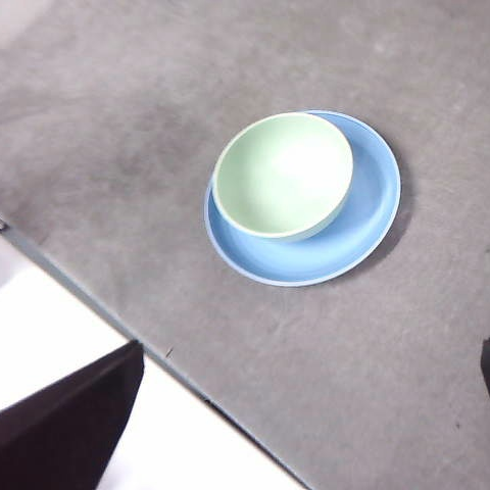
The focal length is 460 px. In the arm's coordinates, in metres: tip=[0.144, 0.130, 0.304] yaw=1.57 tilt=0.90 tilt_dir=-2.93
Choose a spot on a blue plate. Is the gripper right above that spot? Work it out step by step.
Blue plate: pixel (321, 257)
Spot straight below the gripper: (402, 448)
Offset right in the picture ≈ -0.062 m
Offset up in the picture ≈ 0.168 m
Picture right, in the arm's axes = (cos(yaw), sin(yaw)) = (cos(1.57), sin(1.57)) = (0.001, 1.000)
Picture up, in the arm's axes = (-sin(yaw), cos(yaw)) = (-1.000, 0.001)
Move = offset right * picture right + offset up * picture up = -0.062 * (0.001, 1.000) + 0.168 * (-1.000, 0.001) = (-0.168, -0.062) m
Target = tip + move = (0.144, 0.130) + (-0.168, -0.062) = (-0.024, 0.068) m
Length of the move = sqrt((-0.168)^2 + (-0.062)^2) = 0.179 m
Lined up (within 0.02 m)? 0.179 >= 0.02, so no
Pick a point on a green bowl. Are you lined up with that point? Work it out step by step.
Green bowl: pixel (282, 174)
Spot straight below the gripper: (402, 448)
Offset right in the picture ≈ -0.099 m
Offset up in the picture ≈ 0.261 m
Picture right, in the arm's axes = (cos(yaw), sin(yaw)) = (cos(1.57), sin(1.57)) = (0.001, 1.000)
Picture up, in the arm's axes = (-sin(yaw), cos(yaw)) = (-1.000, 0.001)
Move = offset right * picture right + offset up * picture up = -0.099 * (0.001, 1.000) + 0.261 * (-1.000, 0.001) = (-0.261, -0.099) m
Target = tip + move = (0.144, 0.130) + (-0.261, -0.099) = (-0.117, 0.031) m
Length of the move = sqrt((-0.261)^2 + (-0.099)^2) = 0.279 m
Lined up (within 0.02 m)? 0.279 >= 0.02, so no
